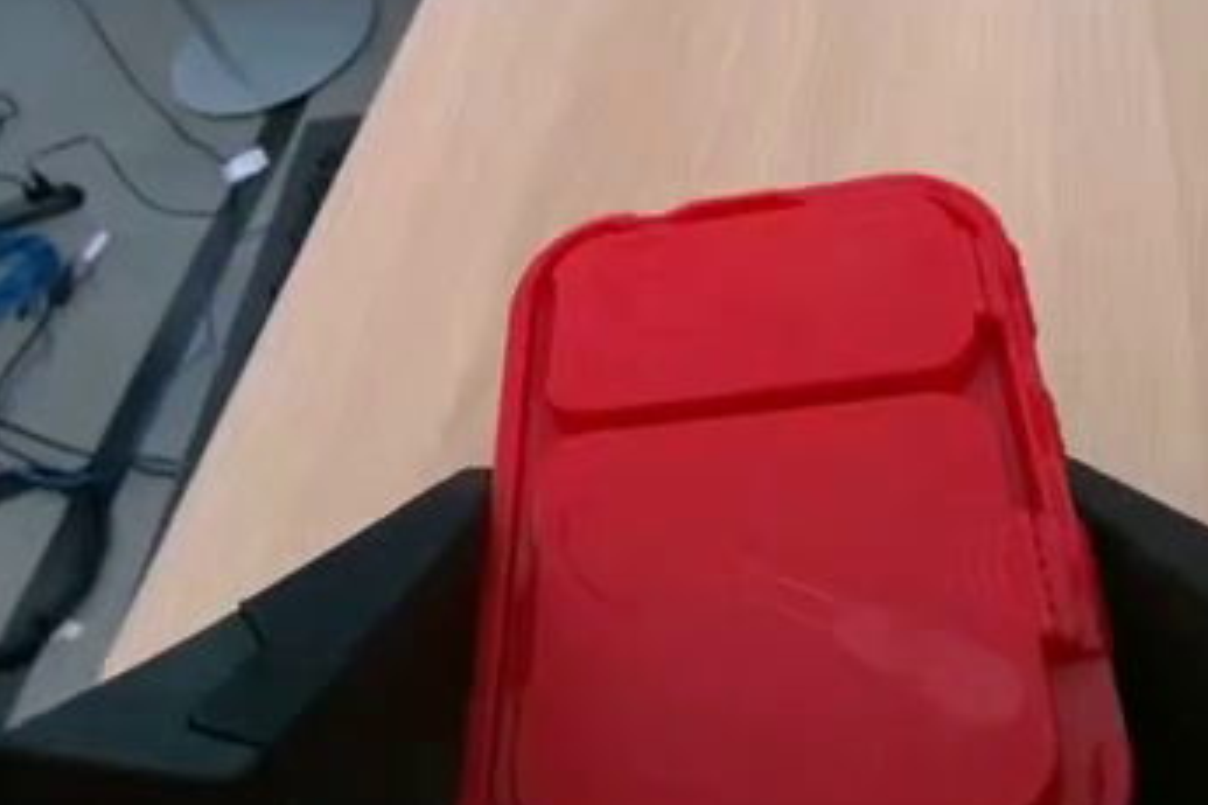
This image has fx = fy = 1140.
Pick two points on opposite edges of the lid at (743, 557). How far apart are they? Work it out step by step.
True size: about 4.5 cm
Edge pixels: (490, 566), (1082, 547)
Apparent size = sqrt((1082 - 490)^2 + (566 - 547)^2) = 592 px
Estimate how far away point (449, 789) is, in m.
0.084
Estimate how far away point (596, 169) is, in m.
0.238
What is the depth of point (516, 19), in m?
0.276
